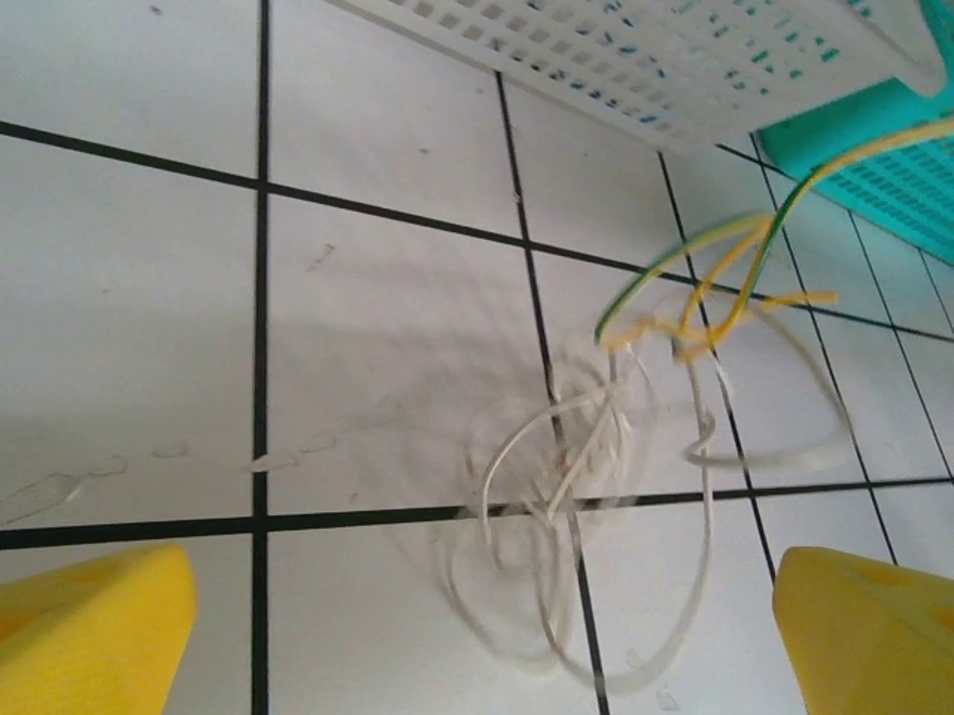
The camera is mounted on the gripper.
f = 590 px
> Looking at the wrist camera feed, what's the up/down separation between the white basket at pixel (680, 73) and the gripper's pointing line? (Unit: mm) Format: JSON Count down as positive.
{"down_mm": -71}
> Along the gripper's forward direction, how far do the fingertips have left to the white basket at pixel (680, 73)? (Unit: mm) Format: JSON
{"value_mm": 196}
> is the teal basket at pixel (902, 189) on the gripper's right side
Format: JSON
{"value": true}
